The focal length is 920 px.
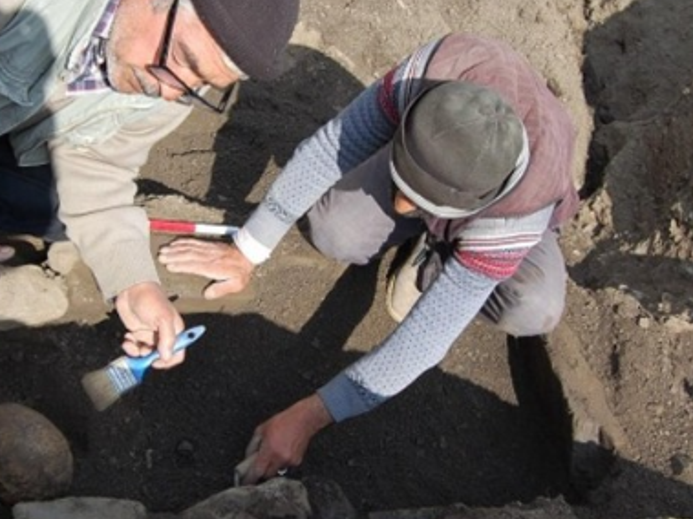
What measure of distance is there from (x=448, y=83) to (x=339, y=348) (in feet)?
4.64

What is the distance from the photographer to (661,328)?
3416 millimetres

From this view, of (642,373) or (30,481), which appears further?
(642,373)

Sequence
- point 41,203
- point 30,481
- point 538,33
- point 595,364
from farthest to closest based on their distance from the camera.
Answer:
point 538,33 → point 595,364 → point 41,203 → point 30,481

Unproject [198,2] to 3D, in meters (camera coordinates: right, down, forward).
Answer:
(-0.31, -0.53, 1.89)

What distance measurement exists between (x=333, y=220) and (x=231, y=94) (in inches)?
34.2

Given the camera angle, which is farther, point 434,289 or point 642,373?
point 642,373

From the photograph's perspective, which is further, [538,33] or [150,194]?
[538,33]

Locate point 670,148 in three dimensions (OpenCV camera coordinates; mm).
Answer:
(1375, -473, 4044)

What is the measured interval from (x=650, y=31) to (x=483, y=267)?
8.22ft

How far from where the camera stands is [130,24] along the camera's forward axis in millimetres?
2052

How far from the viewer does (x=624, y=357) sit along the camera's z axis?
3.42 m

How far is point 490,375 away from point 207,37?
2047 mm

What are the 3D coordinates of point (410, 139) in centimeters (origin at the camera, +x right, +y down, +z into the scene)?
(16, -30, 233)

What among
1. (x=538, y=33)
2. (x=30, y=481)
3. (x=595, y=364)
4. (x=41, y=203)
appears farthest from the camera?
(x=538, y=33)

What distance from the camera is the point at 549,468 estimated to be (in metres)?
3.35

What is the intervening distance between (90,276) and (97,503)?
925 millimetres

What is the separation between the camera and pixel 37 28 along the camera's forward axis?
2.12 metres

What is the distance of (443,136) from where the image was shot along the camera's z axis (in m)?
2.26

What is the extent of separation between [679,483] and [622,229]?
1.22 meters

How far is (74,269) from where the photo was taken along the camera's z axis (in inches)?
121

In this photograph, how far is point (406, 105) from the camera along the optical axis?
2.78 meters

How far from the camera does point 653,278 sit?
12.3ft
